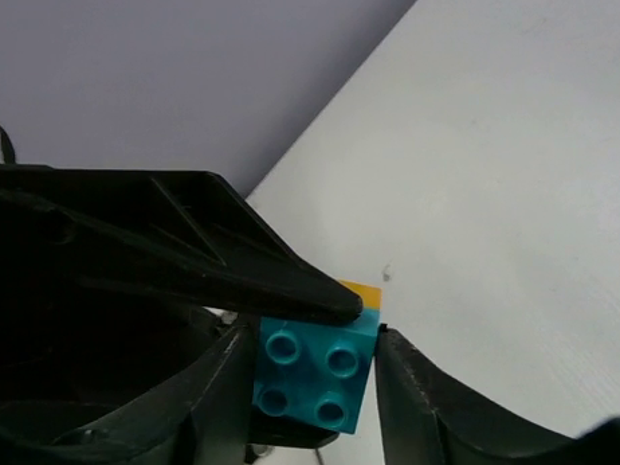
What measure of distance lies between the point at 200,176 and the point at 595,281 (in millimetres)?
287

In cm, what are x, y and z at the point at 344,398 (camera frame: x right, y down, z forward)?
(0.9, 4.4, 13.8)

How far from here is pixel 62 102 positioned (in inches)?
25.23

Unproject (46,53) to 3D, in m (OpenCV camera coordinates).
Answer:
(-0.296, -0.200, 0.603)

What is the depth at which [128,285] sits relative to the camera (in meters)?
0.136

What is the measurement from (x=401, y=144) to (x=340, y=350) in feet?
1.457

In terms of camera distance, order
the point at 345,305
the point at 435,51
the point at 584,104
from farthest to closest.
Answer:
the point at 435,51
the point at 584,104
the point at 345,305

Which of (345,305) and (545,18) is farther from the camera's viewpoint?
(545,18)

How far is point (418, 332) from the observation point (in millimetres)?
435

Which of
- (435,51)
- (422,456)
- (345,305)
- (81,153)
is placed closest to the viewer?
(422,456)

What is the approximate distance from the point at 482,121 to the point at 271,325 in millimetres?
402

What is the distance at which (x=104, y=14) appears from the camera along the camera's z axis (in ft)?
1.963

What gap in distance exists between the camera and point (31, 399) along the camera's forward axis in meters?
0.140

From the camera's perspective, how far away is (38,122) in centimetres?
64.6

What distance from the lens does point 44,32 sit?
0.590 m

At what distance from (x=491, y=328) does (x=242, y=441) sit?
31.0cm

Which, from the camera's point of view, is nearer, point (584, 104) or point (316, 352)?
point (316, 352)

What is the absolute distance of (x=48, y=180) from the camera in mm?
144

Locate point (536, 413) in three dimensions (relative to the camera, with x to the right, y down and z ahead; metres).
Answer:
(0.149, 0.119, 0.339)

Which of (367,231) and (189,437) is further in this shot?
(367,231)

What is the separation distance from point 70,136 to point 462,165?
0.481 meters

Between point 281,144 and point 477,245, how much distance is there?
1.316 ft

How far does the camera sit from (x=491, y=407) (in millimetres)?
85
